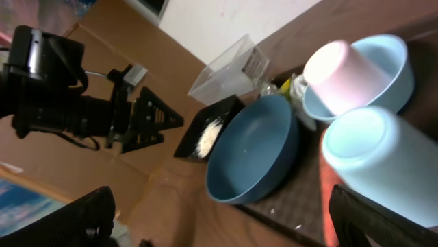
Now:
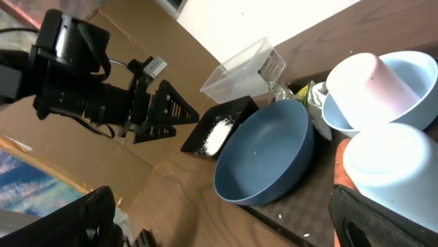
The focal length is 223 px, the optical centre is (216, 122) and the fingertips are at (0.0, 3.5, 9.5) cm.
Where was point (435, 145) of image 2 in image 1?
[404, 124]
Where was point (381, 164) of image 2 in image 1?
[356, 147]
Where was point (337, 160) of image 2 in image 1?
[320, 150]
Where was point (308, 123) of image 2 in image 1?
[291, 115]
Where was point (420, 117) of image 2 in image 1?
[393, 99]
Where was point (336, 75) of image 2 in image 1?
[312, 66]
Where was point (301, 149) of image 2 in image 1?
[286, 142]
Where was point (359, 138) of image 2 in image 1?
[335, 124]
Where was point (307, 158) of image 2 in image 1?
[293, 150]
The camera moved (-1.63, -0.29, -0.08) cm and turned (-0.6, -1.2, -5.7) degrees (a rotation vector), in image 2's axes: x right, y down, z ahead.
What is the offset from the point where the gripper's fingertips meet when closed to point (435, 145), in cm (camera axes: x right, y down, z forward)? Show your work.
Match in image 1: (404, 124)
Lens distortion: small
Corrected for the turn = (404, 124) rotated by (0.6, 1.2, 5.7) degrees = (411, 141)
Shift in x = 411 - 435 = -24 px
Pixels from centre = 411 - 216 = 195 px
Depth = (focal length * move right - pixels from centre * move ahead) / shift = (223 * (-1.63) - 195 * (-0.08)) / (-24) = (-363.49 - (-15.6)) / (-24) = -347.89 / (-24) = 14.5 cm
Right of the camera ≈ 14.4 cm
Down from the camera ≈ 1.5 cm
From the fingertips = (right, down, depth) - fingertips = (14.4, 1.5, 14.5) - (0.0, 3.5, 9.5) = (14.4, -2.0, 5.0) cm
Would closing now pinch that exact spot? no
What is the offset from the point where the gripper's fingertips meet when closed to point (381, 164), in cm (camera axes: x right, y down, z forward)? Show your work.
Match in image 1: (356, 147)
Lens distortion: small
Corrected for the turn = (356, 147) rotated by (0.6, 1.2, 5.7) degrees = (359, 159)
Shift in x = 359 - 381 = -22 px
Pixels from centre = 359 - 216 = 143 px
Depth = (focal length * move right - pixels from centre * move ahead) / shift = (223 * (-1.63) - 143 * (-0.08)) / (-22) = (-363.49 - (-11.44)) / (-22) = -352.05 / (-22) = 16.0 cm
Right of the camera ≈ 12.0 cm
Down from the camera ≈ 3.0 cm
From the fingertips = (right, down, depth) - fingertips = (12.0, 3.0, 16.0) - (0.0, 3.5, 9.5) = (12.0, -0.5, 6.5) cm
Would closing now pinch that exact spot? no
